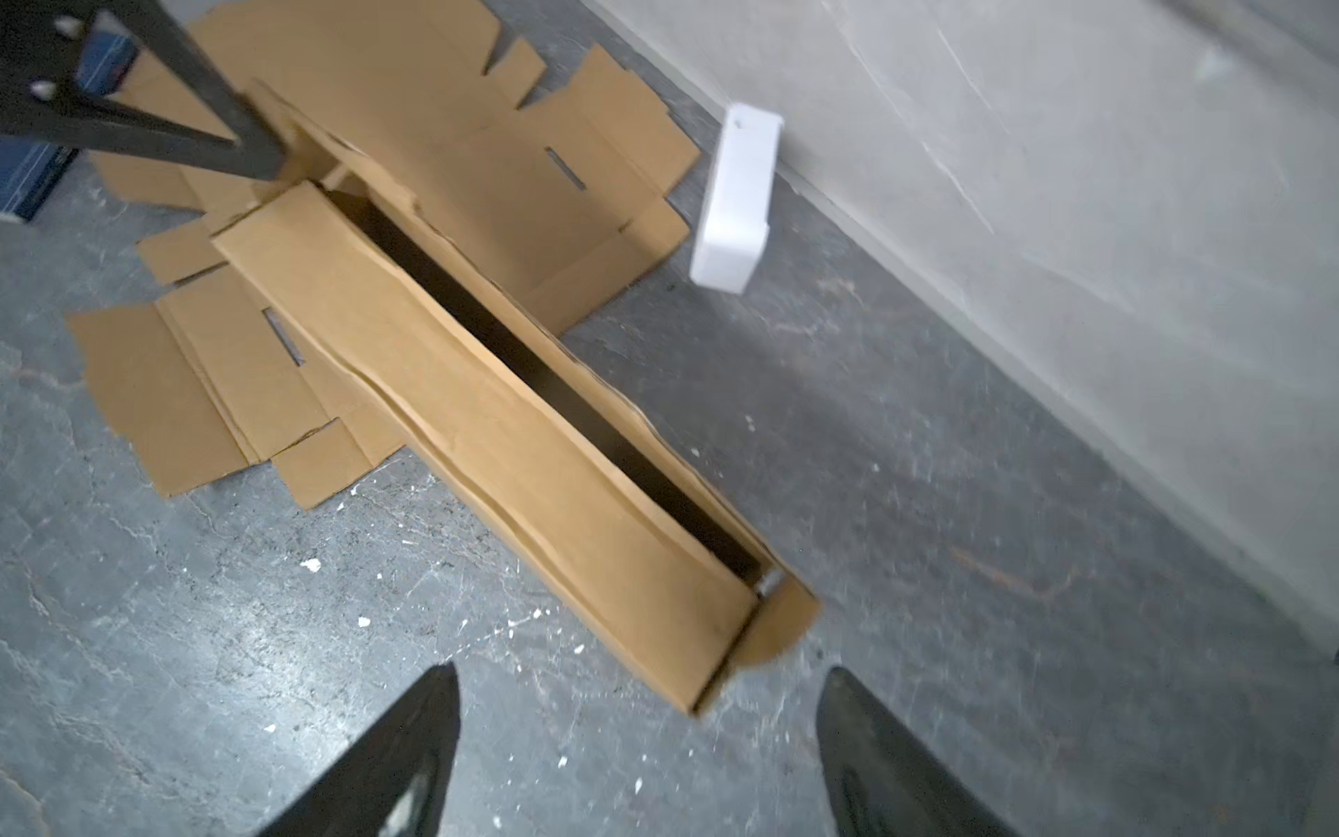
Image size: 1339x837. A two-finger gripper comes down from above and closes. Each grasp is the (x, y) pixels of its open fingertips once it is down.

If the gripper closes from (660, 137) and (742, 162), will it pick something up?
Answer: No

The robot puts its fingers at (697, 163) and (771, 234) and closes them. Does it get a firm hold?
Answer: Yes

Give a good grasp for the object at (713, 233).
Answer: [[696, 190], [772, 204]]

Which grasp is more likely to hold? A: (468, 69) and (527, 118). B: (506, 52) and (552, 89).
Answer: B

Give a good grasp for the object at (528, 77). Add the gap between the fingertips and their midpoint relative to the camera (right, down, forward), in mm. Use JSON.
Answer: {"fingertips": [[502, 46], [560, 94]], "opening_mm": 81, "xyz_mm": [-108, -328, 469]}

